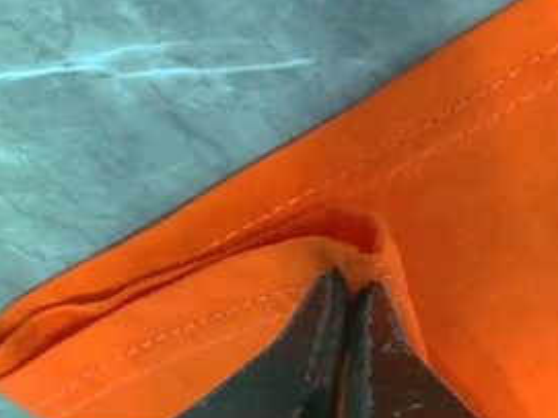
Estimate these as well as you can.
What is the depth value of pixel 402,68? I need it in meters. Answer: It's roughly 0.150 m from the lens.
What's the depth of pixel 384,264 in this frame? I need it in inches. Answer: Approximately 6.6 in.
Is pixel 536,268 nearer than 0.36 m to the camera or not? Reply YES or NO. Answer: YES
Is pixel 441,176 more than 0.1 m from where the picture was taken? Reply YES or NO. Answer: YES
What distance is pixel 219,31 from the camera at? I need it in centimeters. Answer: I'd estimate 14.7 cm.
